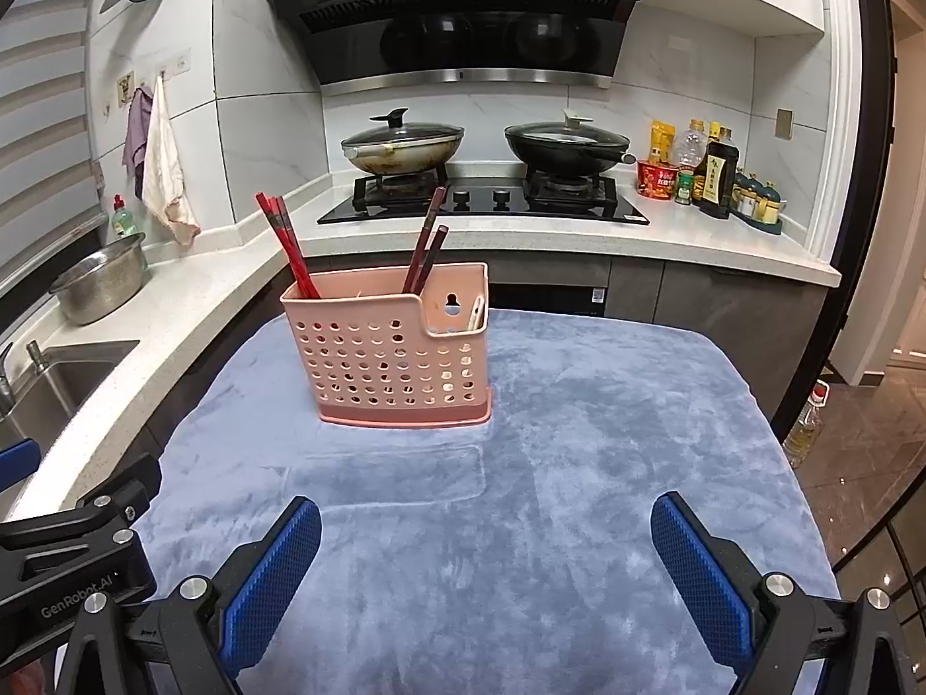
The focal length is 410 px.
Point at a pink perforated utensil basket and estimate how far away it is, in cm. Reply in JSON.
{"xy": [386, 358], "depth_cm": 35.7}
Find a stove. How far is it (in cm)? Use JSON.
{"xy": [541, 194], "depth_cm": 93.2}
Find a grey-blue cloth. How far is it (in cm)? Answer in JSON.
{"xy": [486, 629], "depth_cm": 24.5}
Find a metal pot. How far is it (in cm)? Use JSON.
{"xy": [394, 149], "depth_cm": 81.7}
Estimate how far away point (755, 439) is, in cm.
36.7
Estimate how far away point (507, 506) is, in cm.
32.5
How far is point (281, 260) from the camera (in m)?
0.739
